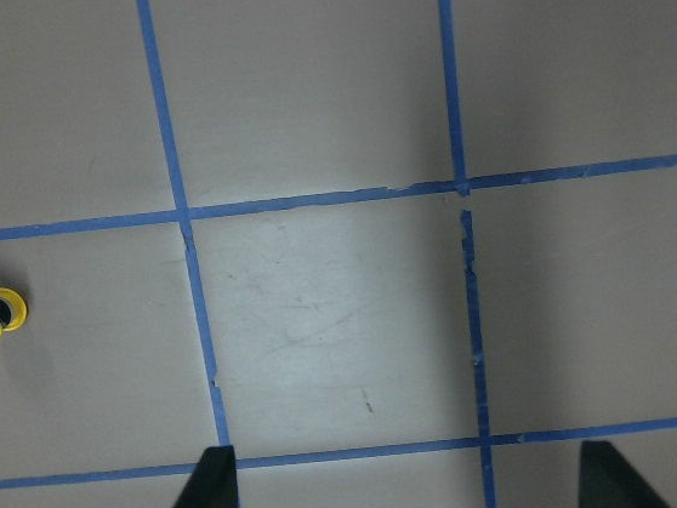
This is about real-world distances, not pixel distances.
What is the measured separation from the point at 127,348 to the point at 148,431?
0.083 metres

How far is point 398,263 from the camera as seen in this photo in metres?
0.488

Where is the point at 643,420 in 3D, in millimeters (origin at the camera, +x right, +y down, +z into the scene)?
(279, 152, 505)

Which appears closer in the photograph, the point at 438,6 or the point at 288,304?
the point at 438,6

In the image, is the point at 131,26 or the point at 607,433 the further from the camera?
the point at 607,433

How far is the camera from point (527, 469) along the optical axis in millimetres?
521

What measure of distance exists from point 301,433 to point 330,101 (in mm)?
301

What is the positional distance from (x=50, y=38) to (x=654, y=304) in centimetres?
55.8

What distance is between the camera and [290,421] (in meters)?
0.525

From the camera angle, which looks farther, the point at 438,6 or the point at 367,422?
the point at 367,422

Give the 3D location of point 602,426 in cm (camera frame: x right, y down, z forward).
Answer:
(24.2, 15.8, 50.8)

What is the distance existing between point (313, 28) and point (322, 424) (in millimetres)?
347

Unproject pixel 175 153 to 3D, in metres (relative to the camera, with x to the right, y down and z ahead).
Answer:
(-0.137, -0.085, 0.480)

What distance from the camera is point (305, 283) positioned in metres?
0.497

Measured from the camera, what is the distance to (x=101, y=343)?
1.703 ft

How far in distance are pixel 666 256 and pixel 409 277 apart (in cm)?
22.2

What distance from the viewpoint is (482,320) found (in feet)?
1.622

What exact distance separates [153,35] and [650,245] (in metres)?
0.451

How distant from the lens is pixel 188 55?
463mm

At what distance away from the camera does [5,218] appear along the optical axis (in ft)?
1.641

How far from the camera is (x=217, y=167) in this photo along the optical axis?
481mm
